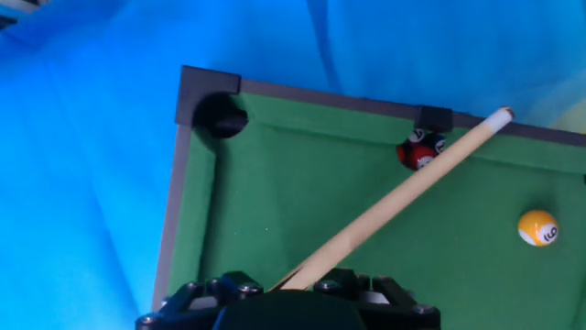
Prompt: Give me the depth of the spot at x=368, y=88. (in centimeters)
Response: 35.0cm.

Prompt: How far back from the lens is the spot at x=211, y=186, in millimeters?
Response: 285mm.

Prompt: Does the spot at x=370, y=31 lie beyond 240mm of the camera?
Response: Yes.

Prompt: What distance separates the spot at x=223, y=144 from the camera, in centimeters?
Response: 29.6cm.

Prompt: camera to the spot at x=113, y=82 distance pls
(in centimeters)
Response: 33.8cm.

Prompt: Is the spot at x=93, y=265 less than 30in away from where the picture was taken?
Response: Yes.

